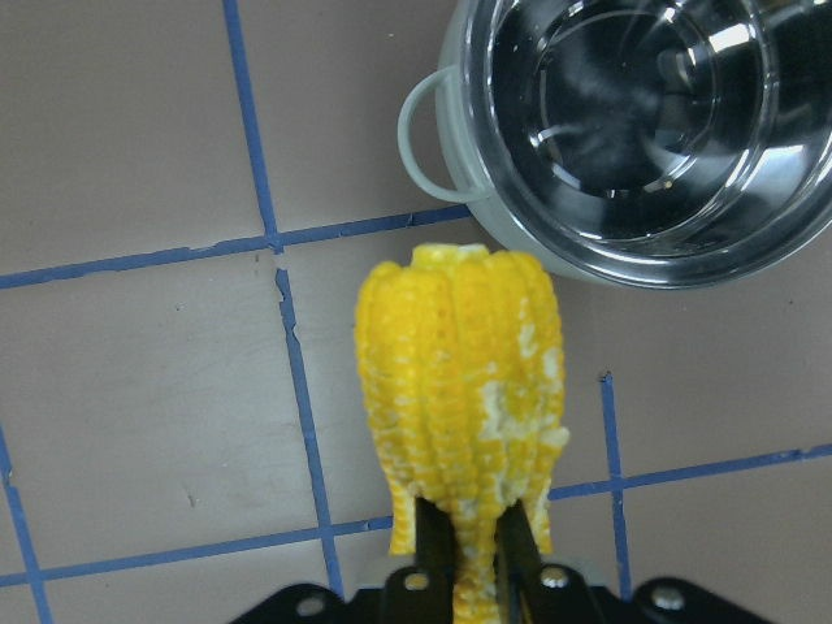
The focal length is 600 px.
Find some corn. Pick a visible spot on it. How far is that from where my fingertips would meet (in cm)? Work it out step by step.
Where the fingertips would meet: pixel (466, 530), depth ≈ 16.0 cm
Corn: pixel (460, 354), depth ≈ 13.3 cm
Forward = object depth − fingertip depth = 13.3 − 16.0 = -2.7 cm
Right of the fingertips ≈ -0.3 cm
Down from the fingertips ≈ -4.9 cm
Distance = √(forward² + right² + down²) = √((-2.7)² + (-0.3)² + (-4.9)²) = 5.6 cm
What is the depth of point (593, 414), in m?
0.483
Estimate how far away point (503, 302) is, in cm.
13.6
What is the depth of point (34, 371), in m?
0.459
